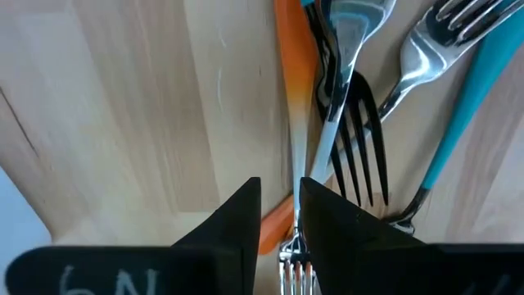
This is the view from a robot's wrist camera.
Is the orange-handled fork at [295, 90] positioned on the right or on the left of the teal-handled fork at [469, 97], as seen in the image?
left
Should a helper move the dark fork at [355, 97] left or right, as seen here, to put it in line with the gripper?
left
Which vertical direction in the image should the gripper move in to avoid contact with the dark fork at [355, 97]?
down
